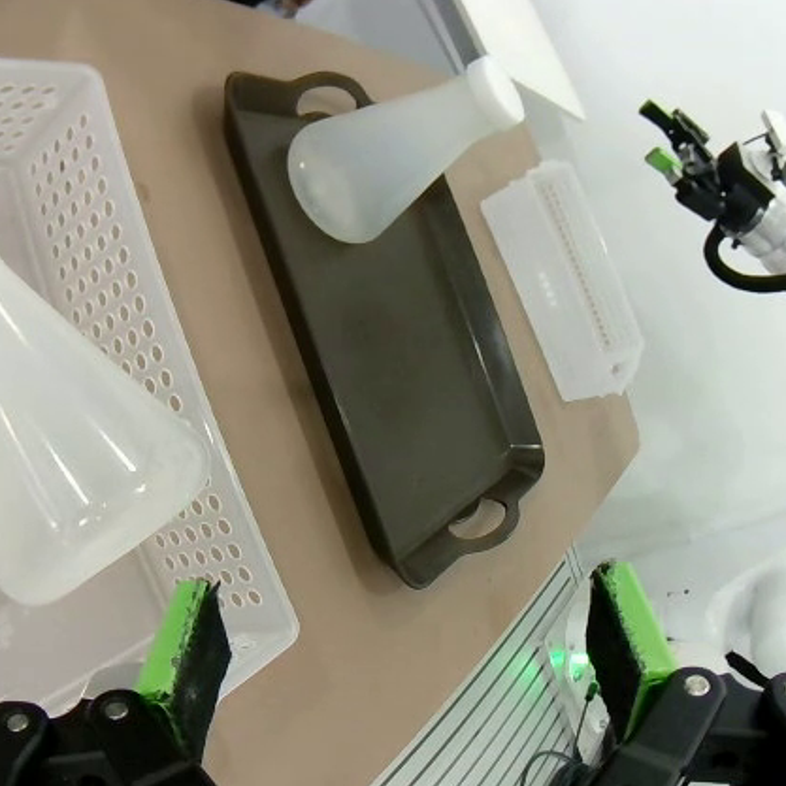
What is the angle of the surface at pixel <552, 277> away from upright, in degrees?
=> 3
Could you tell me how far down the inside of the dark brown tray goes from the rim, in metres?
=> 0.02
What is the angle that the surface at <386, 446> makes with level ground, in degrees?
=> 1
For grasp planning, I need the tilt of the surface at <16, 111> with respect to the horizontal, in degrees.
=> 84
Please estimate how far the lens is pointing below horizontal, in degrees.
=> 34
